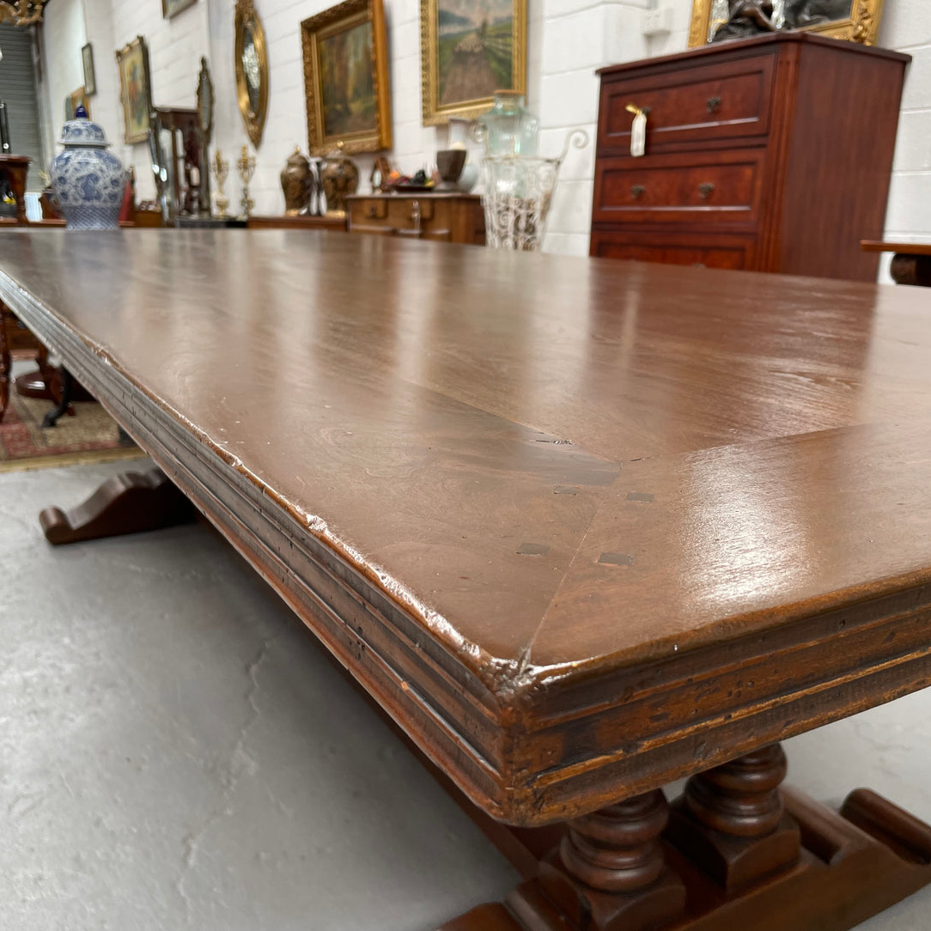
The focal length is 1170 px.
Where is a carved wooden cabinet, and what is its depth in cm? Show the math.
Location: (751, 156)
Edge pixels: (597, 181), (895, 131)
Apparent size = √((895 − 597)² + (181 − 131)²) = 302 px
Real size ≈ 88.6 cm
Depth = focal length × real size ÷ apparent size = 1170 × 88.6 ÷ 302 = 343.3 cm
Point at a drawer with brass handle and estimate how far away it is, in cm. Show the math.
Location: (681, 187)
Edge pixels: (594, 194), (762, 183)
Apparent size = √((762 − 594)² + (194 − 183)²) = 168 px
Real size ≈ 51.5 cm
Depth = focal length × real size ÷ apparent size = 1170 × 51.5 ÷ 168 = 358.7 cm
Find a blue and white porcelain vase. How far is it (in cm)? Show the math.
Location: (87, 176)
Edge pixels: (78, 108), (94, 228)
Apparent size = √((94 − 78)² + (228 − 108)²) = 121 px
Real size ≈ 41.2 cm
Depth = focal length × real size ÷ apparent size = 1170 × 41.2 ÷ 121 = 398.4 cm
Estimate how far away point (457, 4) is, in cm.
497.6
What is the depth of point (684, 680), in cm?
114.8
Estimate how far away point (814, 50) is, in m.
3.251
